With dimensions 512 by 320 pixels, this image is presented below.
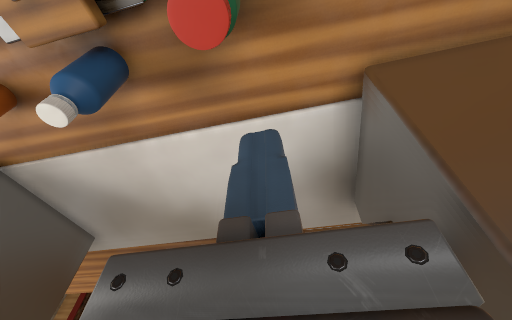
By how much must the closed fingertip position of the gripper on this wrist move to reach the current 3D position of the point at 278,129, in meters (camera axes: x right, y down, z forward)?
(0.032, -0.050, 0.269)

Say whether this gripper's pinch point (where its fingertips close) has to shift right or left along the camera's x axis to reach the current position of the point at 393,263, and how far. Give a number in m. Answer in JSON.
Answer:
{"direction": "right", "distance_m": 0.026}

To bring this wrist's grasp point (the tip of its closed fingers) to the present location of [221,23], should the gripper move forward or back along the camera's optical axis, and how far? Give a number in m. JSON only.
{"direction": "forward", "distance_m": 0.088}

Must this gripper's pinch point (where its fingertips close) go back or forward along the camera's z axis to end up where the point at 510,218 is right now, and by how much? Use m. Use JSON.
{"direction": "forward", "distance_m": 0.019}

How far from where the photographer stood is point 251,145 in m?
0.110

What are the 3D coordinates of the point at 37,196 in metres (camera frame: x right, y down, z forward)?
(-0.497, 0.083, 0.540)

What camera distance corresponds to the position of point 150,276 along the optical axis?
6.7cm

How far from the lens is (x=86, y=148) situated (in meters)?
0.453

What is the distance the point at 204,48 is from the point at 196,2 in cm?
3.9

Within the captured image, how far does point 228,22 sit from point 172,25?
5.3cm

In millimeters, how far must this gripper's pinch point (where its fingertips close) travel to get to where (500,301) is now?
173

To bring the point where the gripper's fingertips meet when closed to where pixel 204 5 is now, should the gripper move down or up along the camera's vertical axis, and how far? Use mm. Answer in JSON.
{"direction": "up", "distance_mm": 136}

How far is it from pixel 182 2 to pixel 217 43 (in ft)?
0.142

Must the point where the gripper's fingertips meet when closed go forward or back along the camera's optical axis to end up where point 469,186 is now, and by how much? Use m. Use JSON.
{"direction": "forward", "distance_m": 0.040}

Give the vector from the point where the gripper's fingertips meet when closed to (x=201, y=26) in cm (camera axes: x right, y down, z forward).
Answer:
(-5.7, -12.4, 9.0)

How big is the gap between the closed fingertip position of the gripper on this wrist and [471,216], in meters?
0.151

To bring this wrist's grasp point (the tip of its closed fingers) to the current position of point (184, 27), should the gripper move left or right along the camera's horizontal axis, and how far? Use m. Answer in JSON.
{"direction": "left", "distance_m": 0.073}

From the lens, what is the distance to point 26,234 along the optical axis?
50.9 cm

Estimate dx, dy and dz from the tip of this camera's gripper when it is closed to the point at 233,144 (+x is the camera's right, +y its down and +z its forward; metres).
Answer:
(-0.046, -0.027, 0.293)

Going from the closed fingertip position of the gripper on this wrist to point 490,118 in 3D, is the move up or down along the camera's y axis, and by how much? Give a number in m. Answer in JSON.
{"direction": "up", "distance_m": 0.036}
